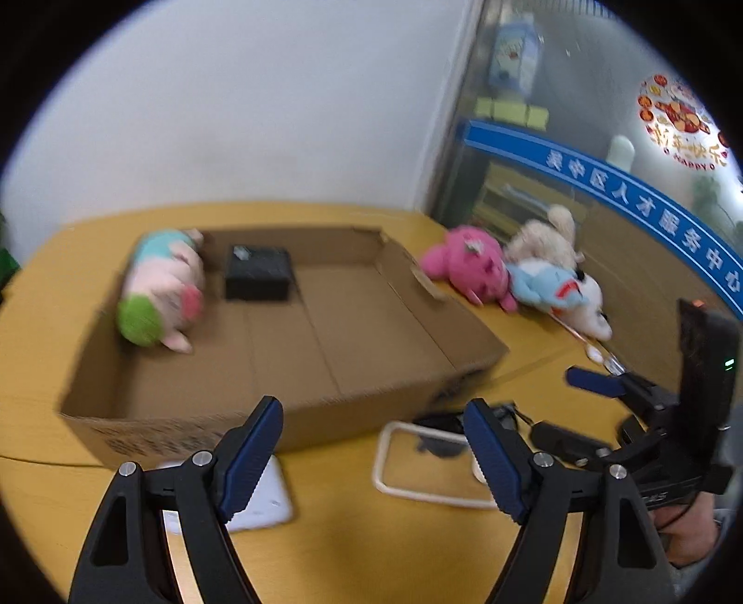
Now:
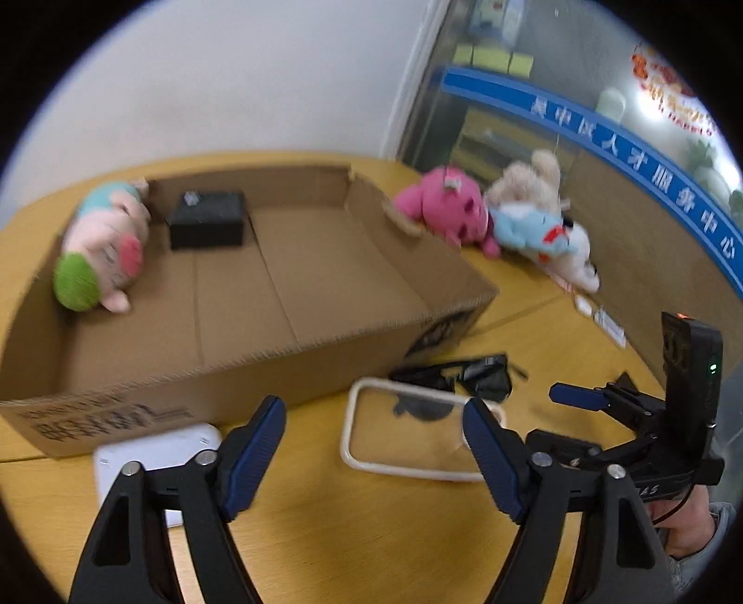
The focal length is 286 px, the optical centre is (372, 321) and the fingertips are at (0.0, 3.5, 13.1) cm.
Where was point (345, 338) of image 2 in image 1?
[380, 390]
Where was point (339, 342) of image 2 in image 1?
[374, 393]
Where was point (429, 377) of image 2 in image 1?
[448, 423]
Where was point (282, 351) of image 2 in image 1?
[327, 399]
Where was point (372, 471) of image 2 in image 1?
[401, 496]
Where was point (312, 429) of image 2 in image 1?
[350, 461]
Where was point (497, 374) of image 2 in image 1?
[507, 419]
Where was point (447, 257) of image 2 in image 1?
[467, 319]
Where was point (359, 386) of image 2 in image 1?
[389, 428]
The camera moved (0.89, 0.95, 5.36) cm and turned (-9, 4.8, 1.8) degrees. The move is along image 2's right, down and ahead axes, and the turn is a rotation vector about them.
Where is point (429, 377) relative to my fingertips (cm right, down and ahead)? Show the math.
In image 1: (448, 423)
Lens distortion: small
Corrected for the turn = (448, 423) rotated by (9, -4.8, -1.8) degrees = (423, 371)
Disparity in x = 423 - 429 = -6 px, too small to triangulate
Estimated depth: about 25.6 cm
Right of the camera: about 5.3 cm
Down from the camera: about 5.2 cm
Offset = (right, down, depth) - fingertips = (5.3, 5.2, 25.6) - (0.0, 3.5, 13.1) = (5.3, 1.7, 12.5) cm
Between the fingers? no
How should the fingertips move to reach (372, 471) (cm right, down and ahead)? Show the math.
In image 1: (401, 496)
Lens distortion: too large to triangulate
Estimated depth: about 18.9 cm
Right of the camera: about 0.0 cm
Down from the camera: about 11.0 cm
Offset = (right, down, depth) - fingertips = (0.0, 11.0, 18.9) - (0.0, 3.5, 13.1) = (0.0, 7.5, 5.8) cm
Between the fingers? no
